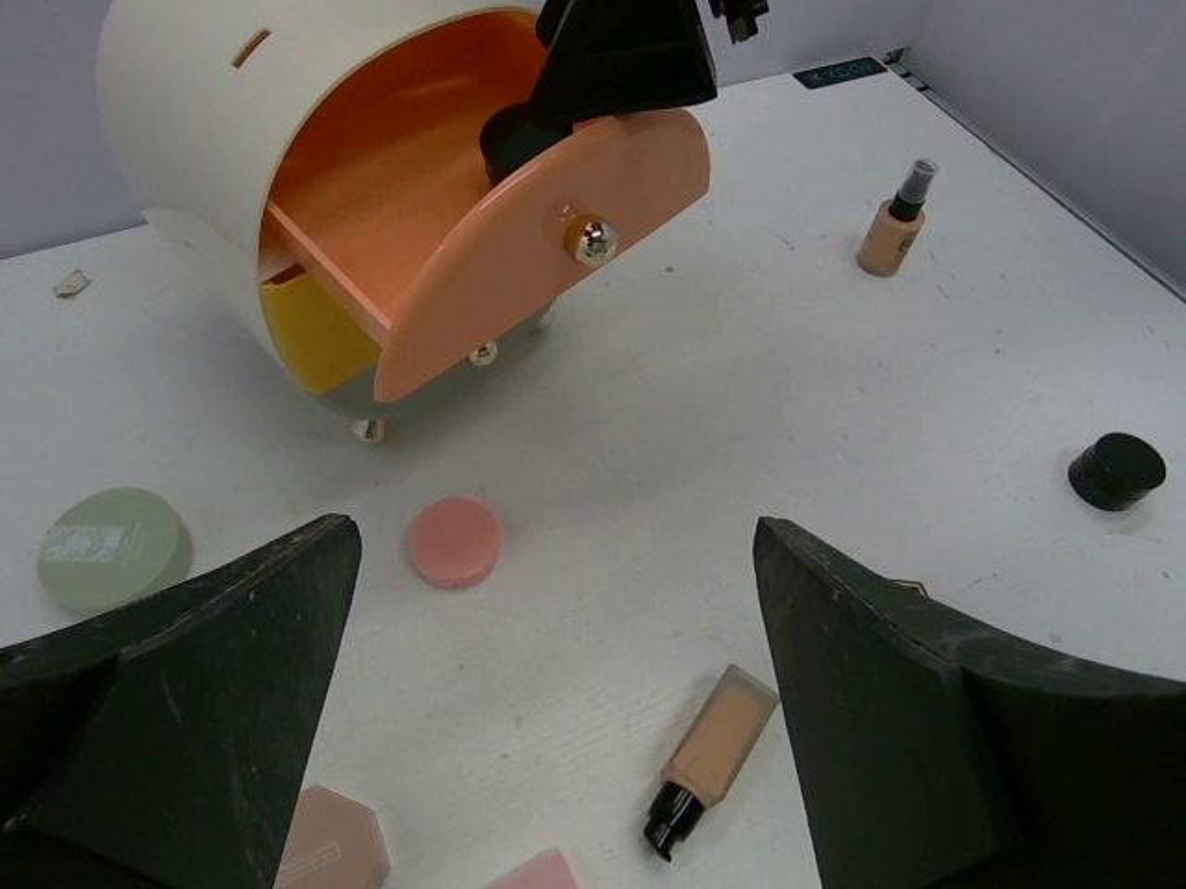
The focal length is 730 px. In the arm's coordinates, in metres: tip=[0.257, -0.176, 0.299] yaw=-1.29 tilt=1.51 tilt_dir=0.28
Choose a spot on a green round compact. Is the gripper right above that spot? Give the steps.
Green round compact: pixel (117, 547)
Going straight down, the gripper lands at: (529, 800)
Offset right in the picture ≈ -0.243 m
Offset up in the picture ≈ 0.123 m
Picture right, in the arm's axes = (cos(yaw), sin(yaw)) = (cos(-1.29), sin(-1.29)) = (0.277, -0.961)
Picture up, in the arm's axes = (-sin(yaw), cos(yaw)) = (0.961, 0.277)
Move = offset right * picture right + offset up * picture up = -0.243 * (0.277, -0.961) + 0.123 * (0.961, 0.277) = (0.051, 0.268) m
Target = tip + move = (0.257, -0.176) + (0.051, 0.268) = (0.308, 0.092) m
Distance to move = sqrt(0.051^2 + 0.268^2) = 0.273 m
Lined up (within 0.02 m)? 0.273 >= 0.02, so no
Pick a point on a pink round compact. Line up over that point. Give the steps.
Pink round compact: pixel (454, 538)
Going straight down, the gripper lands at: (529, 800)
Offset right in the picture ≈ -0.052 m
Offset up in the picture ≈ 0.143 m
Picture right, in the arm's axes = (cos(yaw), sin(yaw)) = (cos(-1.29), sin(-1.29)) = (0.277, -0.961)
Picture up, in the arm's axes = (-sin(yaw), cos(yaw)) = (0.961, 0.277)
Move = offset right * picture right + offset up * picture up = -0.052 * (0.277, -0.961) + 0.143 * (0.961, 0.277) = (0.123, 0.090) m
Target = tip + move = (0.257, -0.176) + (0.123, 0.090) = (0.380, -0.086) m
Distance to move = sqrt(0.123^2 + 0.090^2) = 0.152 m
Lined up before moving (within 0.02 m)? 0.152 >= 0.02, so no
